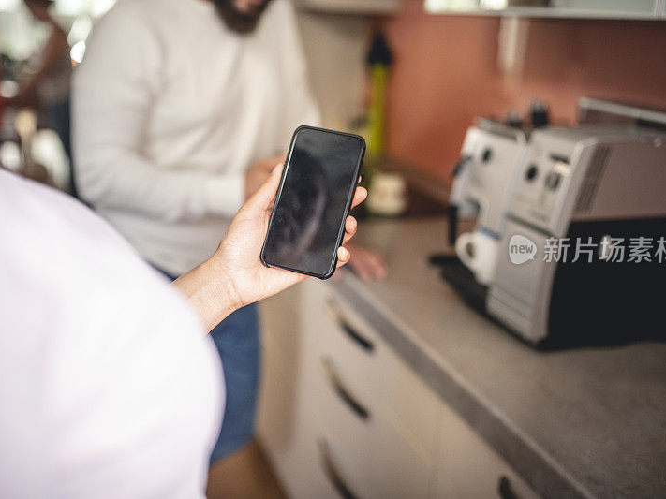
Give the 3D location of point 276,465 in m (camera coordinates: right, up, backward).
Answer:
(-0.19, -0.72, -1.88)

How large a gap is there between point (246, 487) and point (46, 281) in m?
1.77

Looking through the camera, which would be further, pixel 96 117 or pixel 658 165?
pixel 96 117

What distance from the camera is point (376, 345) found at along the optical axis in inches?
44.7

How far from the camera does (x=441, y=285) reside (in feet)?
3.84

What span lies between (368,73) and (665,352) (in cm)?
162

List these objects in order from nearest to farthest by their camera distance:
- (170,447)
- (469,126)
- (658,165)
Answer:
(170,447)
(658,165)
(469,126)

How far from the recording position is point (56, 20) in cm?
306

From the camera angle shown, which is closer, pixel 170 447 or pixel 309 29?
pixel 170 447

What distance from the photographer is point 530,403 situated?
0.80 metres

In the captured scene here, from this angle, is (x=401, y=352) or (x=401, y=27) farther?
(x=401, y=27)

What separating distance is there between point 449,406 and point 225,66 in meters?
0.82

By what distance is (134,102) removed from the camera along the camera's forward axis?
1.07m

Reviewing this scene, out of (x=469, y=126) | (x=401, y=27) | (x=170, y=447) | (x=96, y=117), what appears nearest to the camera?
(x=170, y=447)

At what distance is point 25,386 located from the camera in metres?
0.28

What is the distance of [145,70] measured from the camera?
108 cm

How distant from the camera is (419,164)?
1.99m

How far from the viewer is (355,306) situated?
1.19m

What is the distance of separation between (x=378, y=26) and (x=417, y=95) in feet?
1.32

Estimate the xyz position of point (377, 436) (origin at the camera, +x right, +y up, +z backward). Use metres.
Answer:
(0.09, -0.38, -1.16)

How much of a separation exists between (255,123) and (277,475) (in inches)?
47.8

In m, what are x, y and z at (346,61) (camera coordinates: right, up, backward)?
(0.05, 0.74, -2.23)

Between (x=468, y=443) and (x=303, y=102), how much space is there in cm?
97
